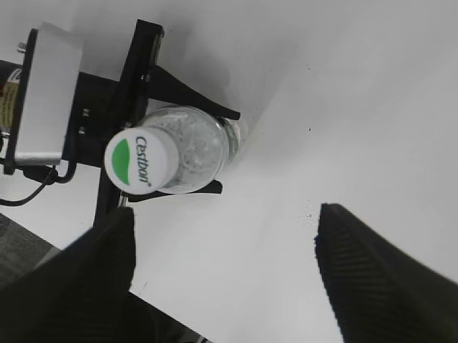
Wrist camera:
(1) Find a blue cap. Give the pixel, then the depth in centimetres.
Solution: I can't tell, because I don't see any blue cap.
